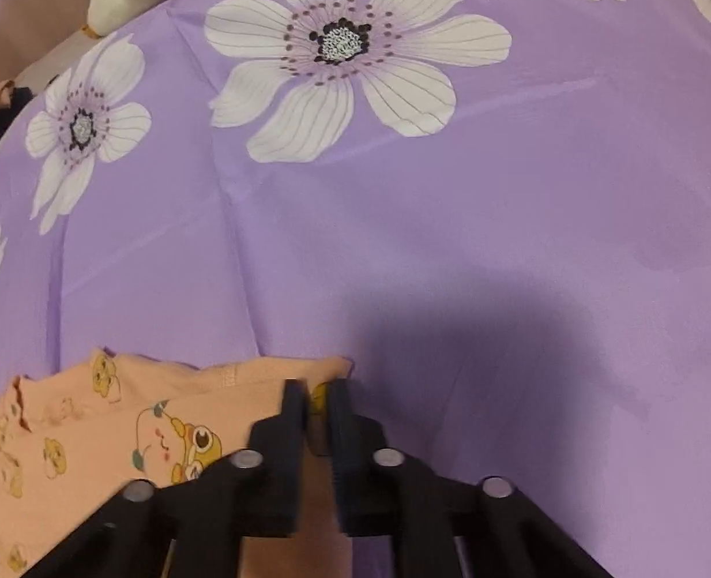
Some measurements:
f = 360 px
depth of the surface at 571,520: 8.3 cm
the surface at 300,102 vs the surface at 37,235 nearer: The surface at 300,102
the surface at 503,223 z distance from camera: 13.5 cm
